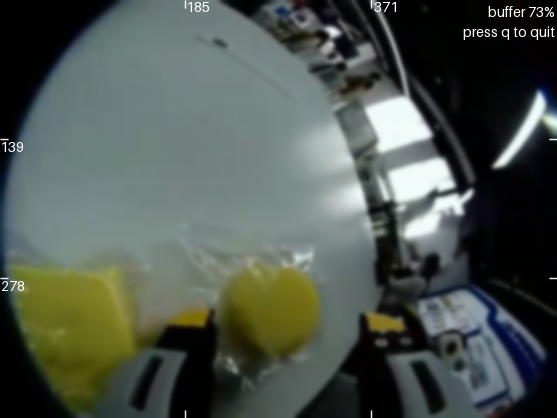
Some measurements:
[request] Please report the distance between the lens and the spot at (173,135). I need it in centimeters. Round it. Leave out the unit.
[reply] 12
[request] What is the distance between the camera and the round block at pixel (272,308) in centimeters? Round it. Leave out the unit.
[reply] 12
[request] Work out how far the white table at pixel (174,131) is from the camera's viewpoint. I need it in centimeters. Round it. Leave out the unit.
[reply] 12
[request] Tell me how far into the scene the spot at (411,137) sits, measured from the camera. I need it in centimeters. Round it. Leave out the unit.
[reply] 325
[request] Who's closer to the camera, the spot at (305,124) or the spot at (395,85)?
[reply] spot at (305,124)
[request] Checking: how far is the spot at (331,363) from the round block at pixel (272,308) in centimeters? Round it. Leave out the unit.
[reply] 21
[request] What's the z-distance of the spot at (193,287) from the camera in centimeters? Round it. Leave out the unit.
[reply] 11
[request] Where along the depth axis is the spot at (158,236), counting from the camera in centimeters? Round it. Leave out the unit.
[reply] 10
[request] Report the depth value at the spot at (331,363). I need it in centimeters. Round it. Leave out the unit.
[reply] 23
